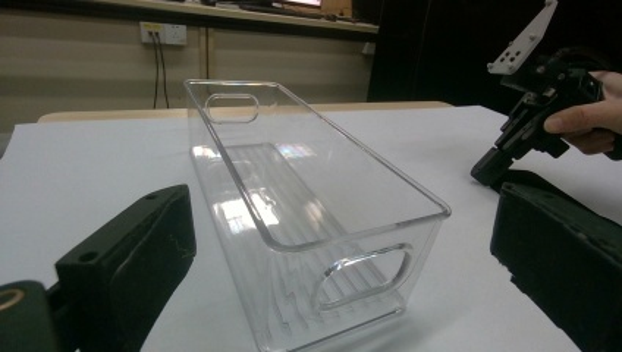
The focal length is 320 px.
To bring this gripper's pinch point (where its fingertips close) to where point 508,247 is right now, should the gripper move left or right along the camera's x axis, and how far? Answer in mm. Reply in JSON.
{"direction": "right", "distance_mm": 44}

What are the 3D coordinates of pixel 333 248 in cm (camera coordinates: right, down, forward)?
(0.9, 3.0, 13.3)

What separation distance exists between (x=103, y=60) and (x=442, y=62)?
1.418 m

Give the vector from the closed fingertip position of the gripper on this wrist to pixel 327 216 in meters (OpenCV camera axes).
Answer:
(0.004, 0.027, 0.156)

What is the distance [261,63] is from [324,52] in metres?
0.375

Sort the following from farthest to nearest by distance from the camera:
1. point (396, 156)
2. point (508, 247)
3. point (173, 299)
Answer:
point (396, 156), point (173, 299), point (508, 247)

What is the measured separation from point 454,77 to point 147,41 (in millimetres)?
1284

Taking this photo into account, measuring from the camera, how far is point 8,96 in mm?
1150

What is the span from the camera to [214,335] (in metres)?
0.176

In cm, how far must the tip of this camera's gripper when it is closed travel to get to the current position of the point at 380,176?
10.1

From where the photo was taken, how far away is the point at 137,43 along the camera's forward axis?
1.274m

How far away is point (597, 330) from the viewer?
6.3 cm

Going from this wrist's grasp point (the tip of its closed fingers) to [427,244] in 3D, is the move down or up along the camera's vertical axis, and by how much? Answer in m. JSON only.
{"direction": "down", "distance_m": 0.028}

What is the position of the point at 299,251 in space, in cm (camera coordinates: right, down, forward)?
(-0.5, 2.9, 12.4)

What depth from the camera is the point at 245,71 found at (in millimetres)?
1578

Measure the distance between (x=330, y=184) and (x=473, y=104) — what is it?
1268mm

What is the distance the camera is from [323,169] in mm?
279

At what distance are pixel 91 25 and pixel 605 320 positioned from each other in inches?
60.46

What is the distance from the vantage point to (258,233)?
0.422 ft

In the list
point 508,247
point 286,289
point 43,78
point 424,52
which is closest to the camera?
point 508,247

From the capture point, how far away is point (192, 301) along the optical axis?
191 mm

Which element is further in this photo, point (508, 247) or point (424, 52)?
point (424, 52)

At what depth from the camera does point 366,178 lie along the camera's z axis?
0.223 meters

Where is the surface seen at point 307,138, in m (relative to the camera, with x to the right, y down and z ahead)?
(-0.004, -0.035, 0.295)

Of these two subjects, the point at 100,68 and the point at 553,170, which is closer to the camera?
the point at 553,170

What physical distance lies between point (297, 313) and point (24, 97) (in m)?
1.518

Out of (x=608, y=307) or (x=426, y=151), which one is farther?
(x=426, y=151)
